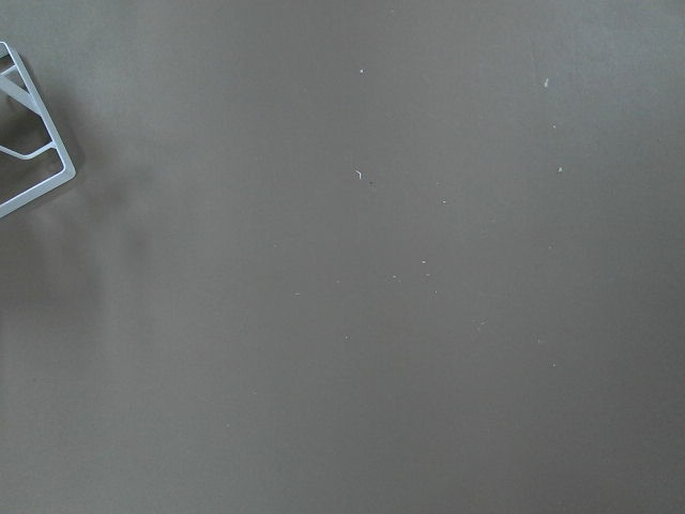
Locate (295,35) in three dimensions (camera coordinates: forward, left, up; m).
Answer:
(0.412, 0.039, 0.185)

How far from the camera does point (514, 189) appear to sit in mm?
385

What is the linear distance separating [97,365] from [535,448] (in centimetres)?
33.2

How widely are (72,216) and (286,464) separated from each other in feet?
0.843

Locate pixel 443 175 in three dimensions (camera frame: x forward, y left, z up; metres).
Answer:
(0.389, -0.079, 0.066)

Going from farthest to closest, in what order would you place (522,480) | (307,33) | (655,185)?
(307,33) > (655,185) > (522,480)

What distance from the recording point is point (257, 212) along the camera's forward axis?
0.392m

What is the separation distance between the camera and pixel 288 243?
0.388m

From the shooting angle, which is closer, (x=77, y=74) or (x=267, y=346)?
(x=267, y=346)

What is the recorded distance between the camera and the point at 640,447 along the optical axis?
35.4 centimetres

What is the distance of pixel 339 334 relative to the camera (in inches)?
14.81

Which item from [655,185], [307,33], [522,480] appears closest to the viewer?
[522,480]

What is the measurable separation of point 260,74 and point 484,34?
18.5cm

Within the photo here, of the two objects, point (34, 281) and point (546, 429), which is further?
point (34, 281)

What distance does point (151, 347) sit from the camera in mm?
382

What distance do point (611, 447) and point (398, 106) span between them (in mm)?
299

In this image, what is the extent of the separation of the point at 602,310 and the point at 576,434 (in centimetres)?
9.2

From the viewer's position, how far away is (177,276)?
0.388 metres

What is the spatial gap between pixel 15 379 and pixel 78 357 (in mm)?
53

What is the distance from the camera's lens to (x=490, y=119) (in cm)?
39.4

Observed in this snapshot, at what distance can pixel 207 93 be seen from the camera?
40.8cm

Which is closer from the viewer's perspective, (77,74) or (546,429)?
(546,429)

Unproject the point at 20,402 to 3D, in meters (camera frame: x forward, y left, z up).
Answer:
(0.380, 0.247, -0.109)
